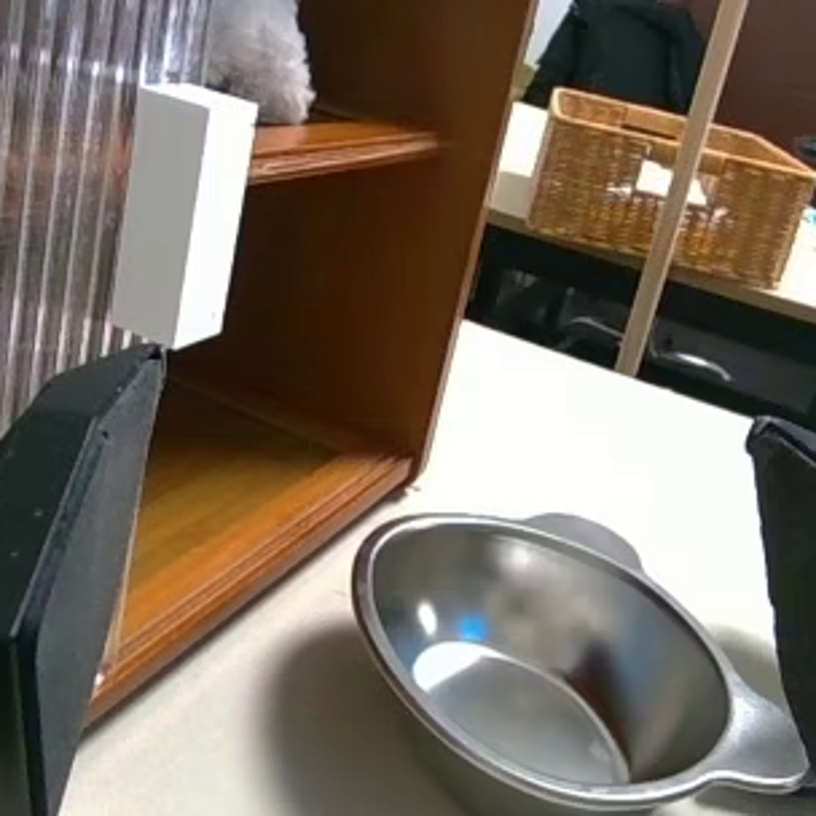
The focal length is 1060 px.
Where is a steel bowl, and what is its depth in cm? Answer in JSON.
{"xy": [575, 704], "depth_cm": 38.6}
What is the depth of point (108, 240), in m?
0.242
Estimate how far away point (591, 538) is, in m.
0.497
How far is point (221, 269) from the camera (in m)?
0.253
